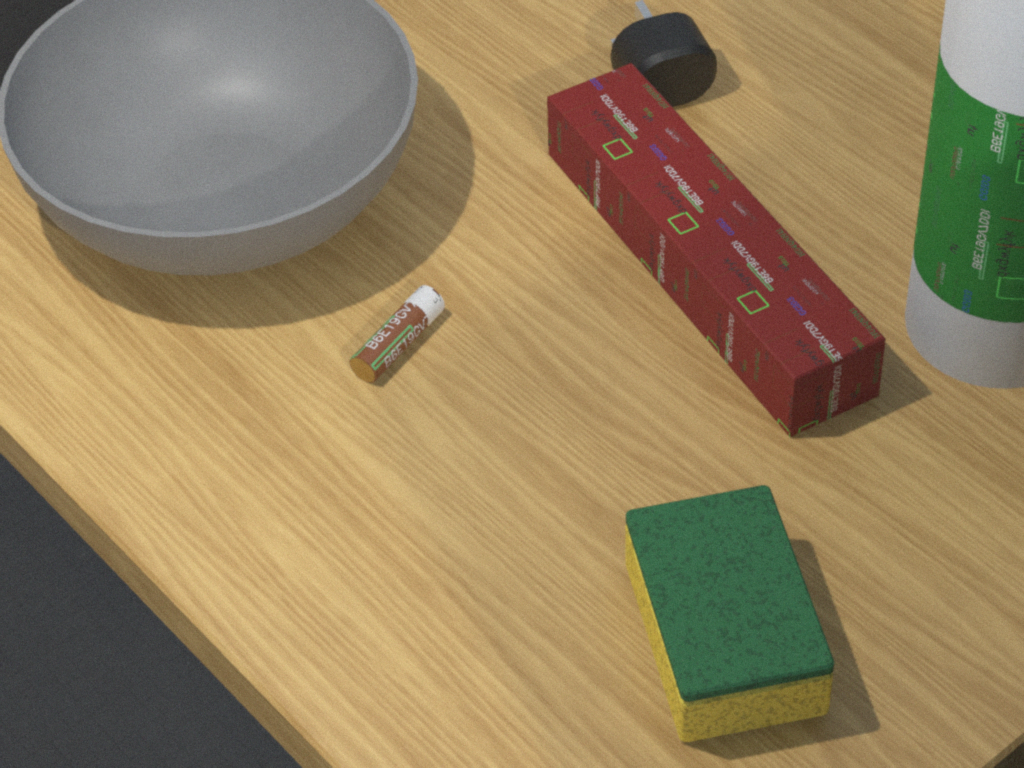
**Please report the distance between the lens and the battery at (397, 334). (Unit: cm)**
102.3

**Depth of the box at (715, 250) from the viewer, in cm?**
101.8

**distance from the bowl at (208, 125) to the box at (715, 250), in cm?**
26.0

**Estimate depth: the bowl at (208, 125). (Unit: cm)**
112.7

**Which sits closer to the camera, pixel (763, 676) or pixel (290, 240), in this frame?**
pixel (763, 676)

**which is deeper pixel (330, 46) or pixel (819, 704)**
pixel (330, 46)

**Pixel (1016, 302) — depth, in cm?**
97.1

